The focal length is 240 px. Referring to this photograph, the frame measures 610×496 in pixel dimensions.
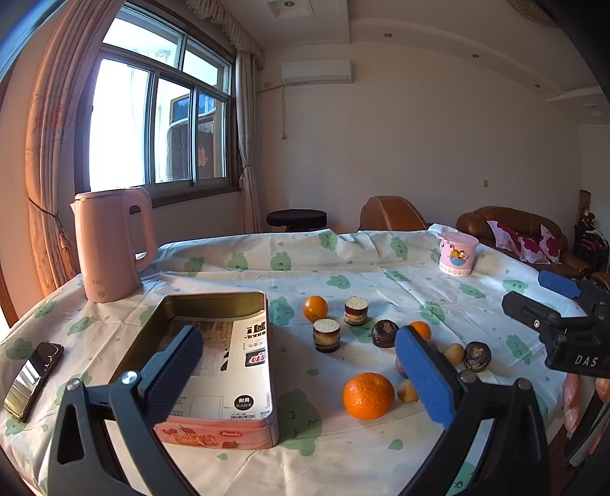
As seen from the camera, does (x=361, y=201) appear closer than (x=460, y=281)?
No

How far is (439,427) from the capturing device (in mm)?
140

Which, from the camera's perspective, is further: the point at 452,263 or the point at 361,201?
the point at 361,201

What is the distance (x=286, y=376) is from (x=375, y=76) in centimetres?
294.2

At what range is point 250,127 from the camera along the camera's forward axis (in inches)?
83.72

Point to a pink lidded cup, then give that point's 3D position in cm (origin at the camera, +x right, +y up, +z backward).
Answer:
[456,254], at (35.2, 1.5, -43.2)

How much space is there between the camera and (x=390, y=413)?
16.9cm

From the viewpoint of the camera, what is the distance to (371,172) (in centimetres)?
235.5

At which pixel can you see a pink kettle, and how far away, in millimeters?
[111, 244], 338 millimeters

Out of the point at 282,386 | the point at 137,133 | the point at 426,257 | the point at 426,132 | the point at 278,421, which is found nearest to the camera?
the point at 278,421

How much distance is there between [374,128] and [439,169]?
86.8 centimetres

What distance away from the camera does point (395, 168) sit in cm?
227.7

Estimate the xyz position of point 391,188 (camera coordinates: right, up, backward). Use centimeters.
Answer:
(103.5, 81.2, -236.5)

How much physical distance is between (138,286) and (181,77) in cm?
177.6

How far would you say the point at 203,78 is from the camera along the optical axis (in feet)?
5.402

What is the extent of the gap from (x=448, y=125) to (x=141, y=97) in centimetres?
297.3

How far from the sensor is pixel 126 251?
0.372m

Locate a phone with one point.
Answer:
[34,380]

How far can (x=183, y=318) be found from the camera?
0.309 m

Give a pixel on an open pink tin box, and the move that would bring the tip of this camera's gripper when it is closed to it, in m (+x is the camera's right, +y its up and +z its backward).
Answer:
(214, 366), offset (-0.095, -0.084, -0.101)

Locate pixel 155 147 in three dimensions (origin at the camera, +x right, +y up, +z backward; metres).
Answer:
(-0.999, 0.797, -1.268)
